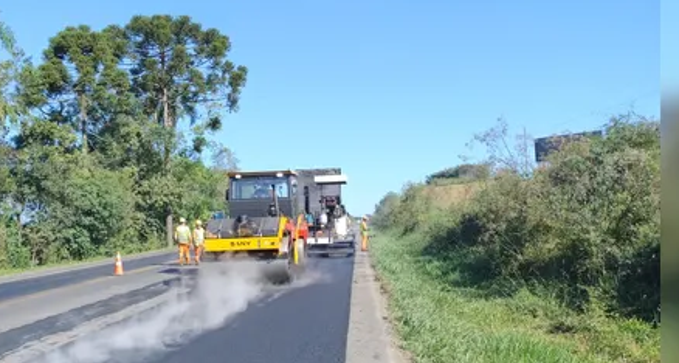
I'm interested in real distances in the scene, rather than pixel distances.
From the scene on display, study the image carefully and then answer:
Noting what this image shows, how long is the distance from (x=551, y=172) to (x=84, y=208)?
24.2 metres

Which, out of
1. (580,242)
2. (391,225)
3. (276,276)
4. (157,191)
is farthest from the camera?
(391,225)

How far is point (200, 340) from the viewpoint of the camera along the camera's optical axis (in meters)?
9.72

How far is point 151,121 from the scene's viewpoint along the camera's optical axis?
42.5 meters

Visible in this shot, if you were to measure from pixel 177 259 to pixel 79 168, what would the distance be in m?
9.73

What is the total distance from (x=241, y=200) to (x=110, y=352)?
1218 centimetres

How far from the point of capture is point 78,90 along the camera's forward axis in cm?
4054

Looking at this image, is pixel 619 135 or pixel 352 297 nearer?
pixel 619 135

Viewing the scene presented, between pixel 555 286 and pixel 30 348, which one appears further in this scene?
pixel 555 286

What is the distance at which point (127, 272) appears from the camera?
2247 cm

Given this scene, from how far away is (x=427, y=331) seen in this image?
985 centimetres

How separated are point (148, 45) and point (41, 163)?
48.8 ft

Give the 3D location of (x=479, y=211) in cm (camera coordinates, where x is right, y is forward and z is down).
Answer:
(351, 1869, 79)

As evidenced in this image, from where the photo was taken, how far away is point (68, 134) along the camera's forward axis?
36687mm

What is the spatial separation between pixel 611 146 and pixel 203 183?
4066 centimetres

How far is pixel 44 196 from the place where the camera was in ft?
101

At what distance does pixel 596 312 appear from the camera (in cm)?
1097

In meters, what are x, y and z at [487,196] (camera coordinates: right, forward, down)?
(3.59, 18.17, 0.39)

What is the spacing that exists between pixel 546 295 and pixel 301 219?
10.6m

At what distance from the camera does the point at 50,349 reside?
28.8 ft

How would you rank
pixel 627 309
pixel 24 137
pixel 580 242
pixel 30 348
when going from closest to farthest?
pixel 30 348 → pixel 627 309 → pixel 580 242 → pixel 24 137

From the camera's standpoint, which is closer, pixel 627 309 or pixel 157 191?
pixel 627 309

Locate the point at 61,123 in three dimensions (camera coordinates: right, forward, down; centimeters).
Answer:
(-1614, 3983, -342)
